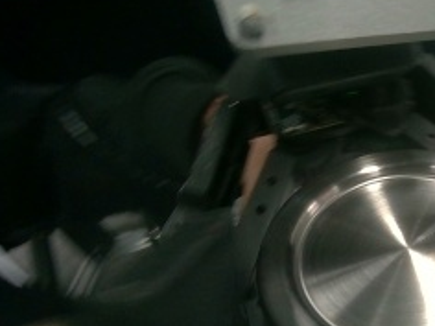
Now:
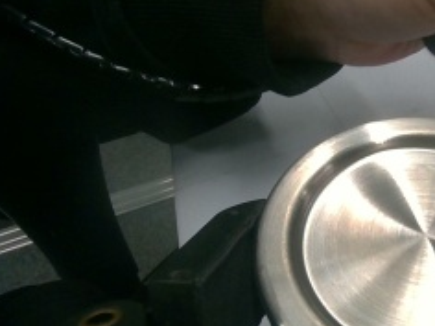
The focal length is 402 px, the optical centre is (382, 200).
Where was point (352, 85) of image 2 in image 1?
hidden
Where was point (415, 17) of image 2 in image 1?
out of view
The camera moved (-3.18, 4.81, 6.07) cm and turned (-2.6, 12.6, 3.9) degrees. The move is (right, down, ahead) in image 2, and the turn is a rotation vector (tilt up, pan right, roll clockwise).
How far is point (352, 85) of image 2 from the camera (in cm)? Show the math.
Same point in image 1: hidden, so can't triangulate
Estimated depth ≈ 29.4 cm
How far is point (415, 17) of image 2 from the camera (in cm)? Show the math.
Same point in image 1: out of view, so can't triangulate
Estimated depth ≈ 14.7 cm
